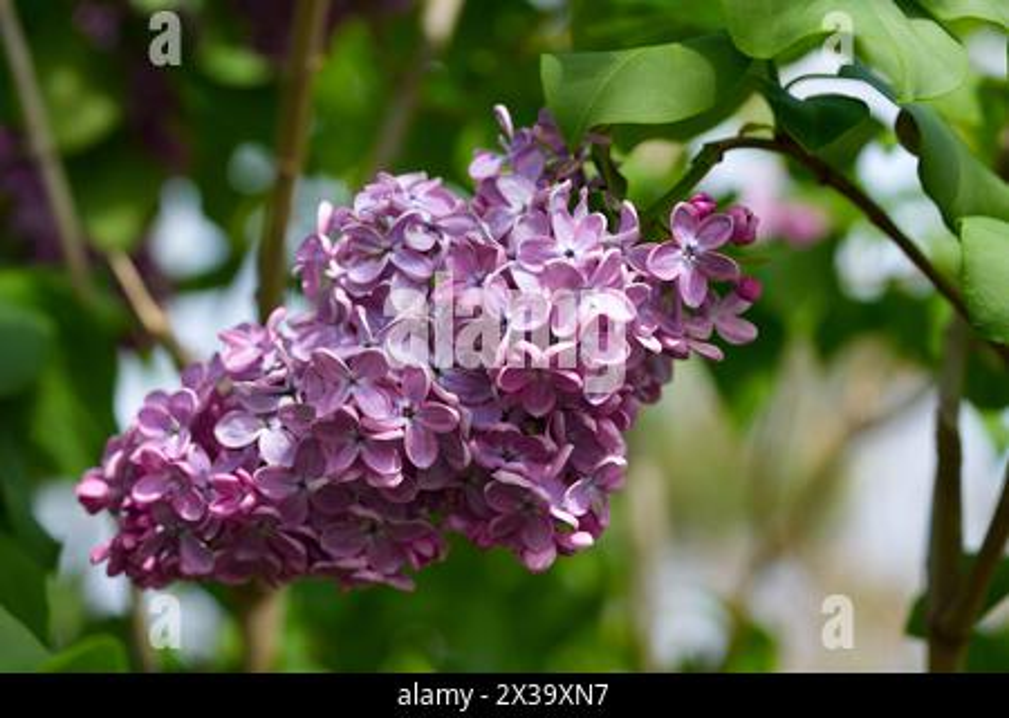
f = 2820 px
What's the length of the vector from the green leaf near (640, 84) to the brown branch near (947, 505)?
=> approx 14.8 cm
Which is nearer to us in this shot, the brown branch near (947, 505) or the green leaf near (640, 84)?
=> Closer: the green leaf
